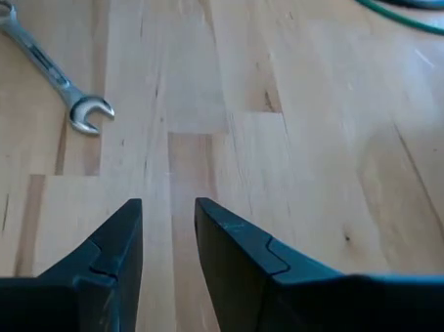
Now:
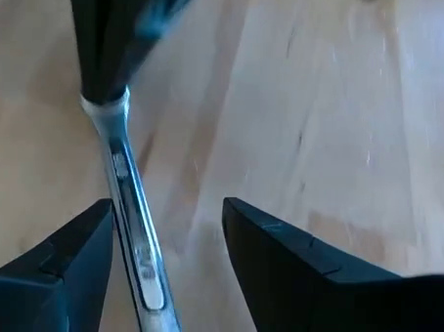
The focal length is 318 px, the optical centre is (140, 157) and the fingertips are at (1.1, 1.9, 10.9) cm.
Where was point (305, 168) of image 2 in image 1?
[162, 105]
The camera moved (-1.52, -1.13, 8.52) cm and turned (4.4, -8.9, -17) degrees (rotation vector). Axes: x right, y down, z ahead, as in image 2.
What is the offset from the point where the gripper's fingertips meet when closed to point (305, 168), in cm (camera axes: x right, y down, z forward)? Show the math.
Match in image 1: (162, 105)
Lens distortion: small
Corrected for the turn = (162, 105) rotated by (-4.4, 8.9, 17) degrees = (223, 145)
Disparity in x = 223 - 305 = -82 px
Pixels from centre = 223 - 140 = 83 px
Depth = (focal length · move right - pixels from centre · move ahead) / disparity = (318 · (-1.52) - 83 · 8.52) / (-82) = (-483.36 - 707.16) / (-82) = -1190.52 / (-82) = 14.5 cm
Right of the camera = (x - centre x) · depth / focal length = (305 - 140) · 14.5 / 318 = 7.5 cm
Down from the camera = (y - centre y) · depth / focal length = (168 - 157) · 14.5 / 318 = 0.5 cm
Offset = (right, down, depth) - fingertips = (7.5, 0.5, 14.5) - (1.1, 1.9, 10.9) = (6.4, -1.4, 3.6) cm
Between the fingers? no
